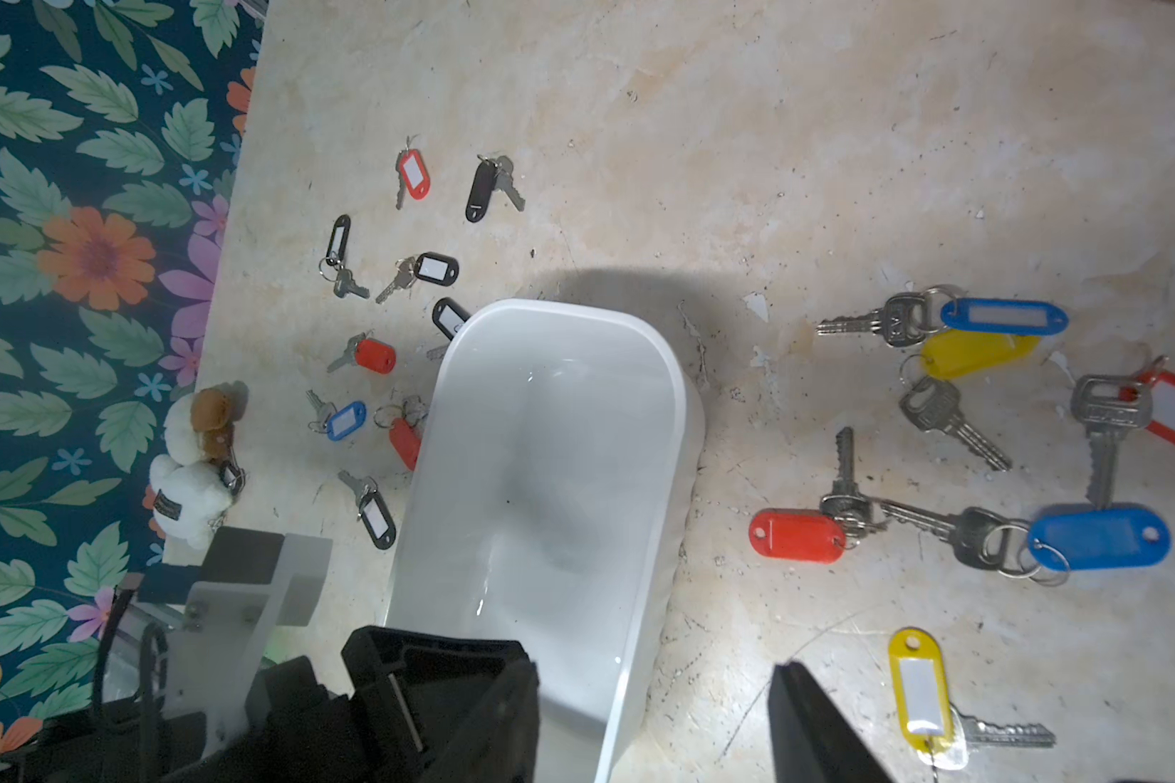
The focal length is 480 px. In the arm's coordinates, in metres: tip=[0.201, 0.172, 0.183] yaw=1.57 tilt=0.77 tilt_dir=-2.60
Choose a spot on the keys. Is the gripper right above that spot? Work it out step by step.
Keys: at (797, 535)
Going straight down, the gripper lands at: (785, 580)
Gap right in the image: about 0.008 m
Gap up in the image: about 0.022 m
Image right, in the arm's axes = (cos(yaw), sin(yaw)) = (cos(1.57), sin(1.57)) = (0.001, 1.000)
Image up, in the arm's axes = (-sin(yaw), cos(yaw)) = (-1.000, 0.001)
Move = gap right * image right + gap up * image up = 0.008 * (0.001, 1.000) + 0.022 * (-1.000, 0.001) = (-0.022, 0.008) m
Target = tip + move = (0.201, 0.172) + (-0.022, 0.008) = (0.179, 0.180) m
Length of the move = sqrt((-0.022)^2 + 0.008^2) = 0.023 m
Lined up (within 0.02 m)? 0.023 >= 0.02, so no
